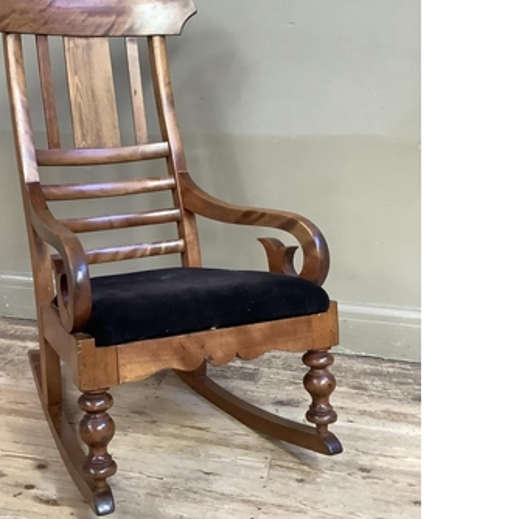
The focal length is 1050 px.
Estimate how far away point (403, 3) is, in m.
2.429
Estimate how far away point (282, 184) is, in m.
2.614
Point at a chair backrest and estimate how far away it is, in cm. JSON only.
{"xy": [94, 106], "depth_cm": 234.1}
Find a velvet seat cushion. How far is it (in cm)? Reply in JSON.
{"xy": [193, 302], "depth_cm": 192.3}
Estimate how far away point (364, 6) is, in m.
2.462
